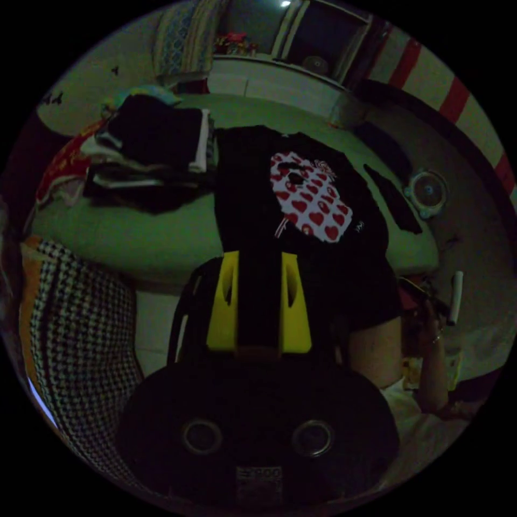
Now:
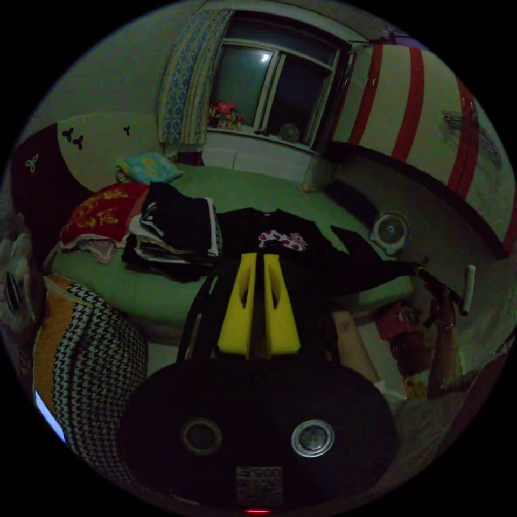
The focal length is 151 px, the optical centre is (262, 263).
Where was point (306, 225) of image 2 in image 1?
[334, 157]
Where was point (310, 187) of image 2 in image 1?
[337, 123]
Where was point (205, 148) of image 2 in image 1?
[211, 76]
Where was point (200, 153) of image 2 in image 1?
[204, 80]
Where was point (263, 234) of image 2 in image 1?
[278, 155]
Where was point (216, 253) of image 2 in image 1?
[202, 168]
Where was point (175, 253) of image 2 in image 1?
[142, 171]
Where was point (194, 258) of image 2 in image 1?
[169, 176]
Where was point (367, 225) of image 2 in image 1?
[400, 179]
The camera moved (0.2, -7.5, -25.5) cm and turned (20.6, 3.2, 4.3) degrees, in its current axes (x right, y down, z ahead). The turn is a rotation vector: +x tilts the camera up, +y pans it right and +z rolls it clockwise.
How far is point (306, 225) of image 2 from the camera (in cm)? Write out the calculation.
Match in image 1: (334, 157)
Lens distortion: too large to triangulate
Depth by eye ≈ 120.6 cm
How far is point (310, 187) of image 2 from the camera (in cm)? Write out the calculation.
Match in image 1: (337, 123)
Lens distortion: too large to triangulate
Depth by eye ≈ 221.2 cm
